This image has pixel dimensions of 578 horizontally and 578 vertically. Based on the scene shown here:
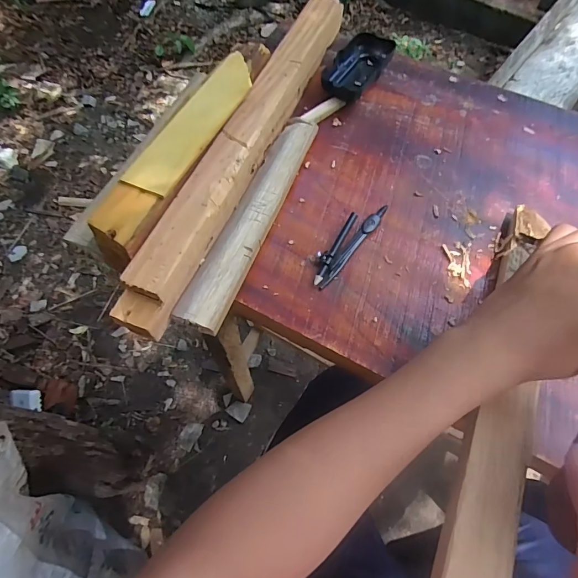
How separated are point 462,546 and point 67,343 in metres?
1.326

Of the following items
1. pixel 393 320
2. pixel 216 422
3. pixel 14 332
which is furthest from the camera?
pixel 14 332

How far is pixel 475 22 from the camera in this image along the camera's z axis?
231.6 centimetres

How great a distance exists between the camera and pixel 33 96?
2.070 metres

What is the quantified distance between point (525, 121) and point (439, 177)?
5.76 inches

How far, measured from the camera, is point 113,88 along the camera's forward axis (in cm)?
212.7

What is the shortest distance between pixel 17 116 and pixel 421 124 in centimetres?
225.6

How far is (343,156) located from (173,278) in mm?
234

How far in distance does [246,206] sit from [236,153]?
0.156 feet

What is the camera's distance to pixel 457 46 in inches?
90.09

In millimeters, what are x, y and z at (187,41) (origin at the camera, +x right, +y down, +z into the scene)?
(-577, -1411, 2276)

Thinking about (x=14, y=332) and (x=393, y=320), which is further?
(x=14, y=332)

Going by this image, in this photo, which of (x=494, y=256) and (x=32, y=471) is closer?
(x=494, y=256)

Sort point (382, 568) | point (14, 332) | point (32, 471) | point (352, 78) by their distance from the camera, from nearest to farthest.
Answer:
point (382, 568)
point (352, 78)
point (32, 471)
point (14, 332)

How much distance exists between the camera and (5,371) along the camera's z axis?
122.2 cm

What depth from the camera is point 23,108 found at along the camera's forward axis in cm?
201.4

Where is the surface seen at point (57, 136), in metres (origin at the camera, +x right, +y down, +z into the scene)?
(-1.109, -0.729, 1.914)

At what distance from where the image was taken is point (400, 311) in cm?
34.1

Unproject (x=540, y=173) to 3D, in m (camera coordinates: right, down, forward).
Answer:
(0.264, -0.121, 0.421)

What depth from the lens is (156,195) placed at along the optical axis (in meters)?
0.328

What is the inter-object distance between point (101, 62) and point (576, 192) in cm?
258.3

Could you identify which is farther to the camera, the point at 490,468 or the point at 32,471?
the point at 32,471

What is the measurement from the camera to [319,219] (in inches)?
15.26
